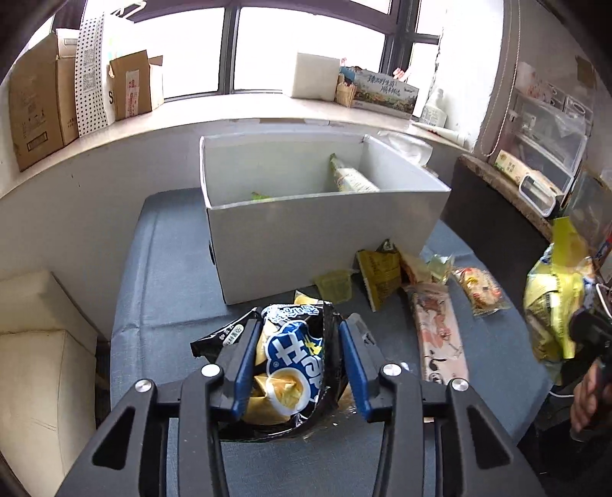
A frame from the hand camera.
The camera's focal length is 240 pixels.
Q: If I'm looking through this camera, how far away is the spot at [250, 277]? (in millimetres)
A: Looks like 222 millimetres.
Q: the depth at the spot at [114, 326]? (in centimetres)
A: It's about 20.0 centimetres away.
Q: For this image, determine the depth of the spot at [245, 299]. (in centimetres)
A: About 24.4 centimetres.
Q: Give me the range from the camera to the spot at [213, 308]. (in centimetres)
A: About 23.5 centimetres from the camera.
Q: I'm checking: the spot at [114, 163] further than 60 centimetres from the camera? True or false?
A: false
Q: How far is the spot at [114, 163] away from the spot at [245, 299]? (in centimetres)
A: About 37.5 centimetres.
